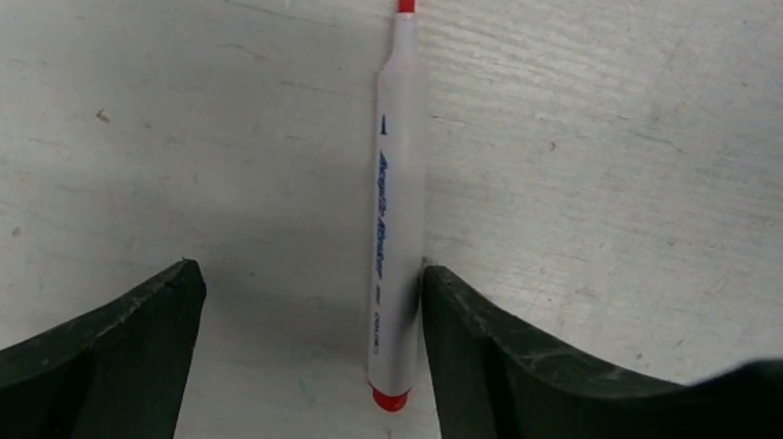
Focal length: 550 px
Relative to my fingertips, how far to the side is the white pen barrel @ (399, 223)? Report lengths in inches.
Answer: right by 0.9 inches
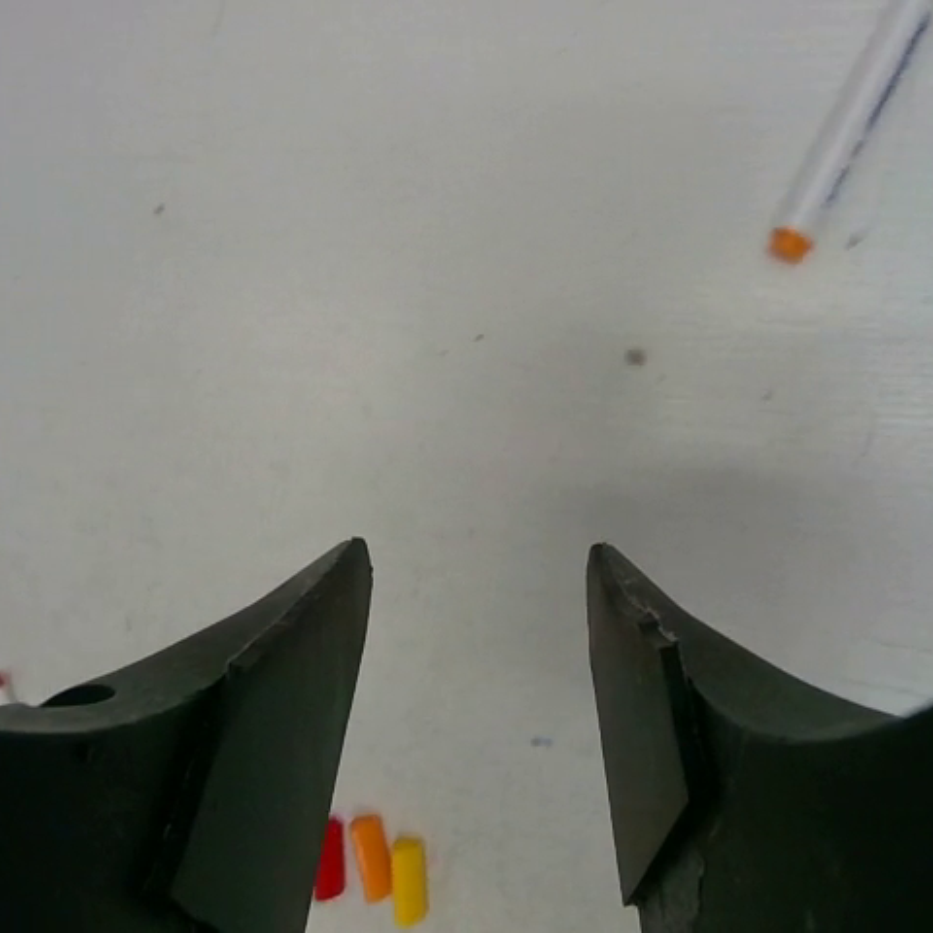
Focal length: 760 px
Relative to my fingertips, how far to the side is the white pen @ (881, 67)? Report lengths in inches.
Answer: right by 4.5 inches
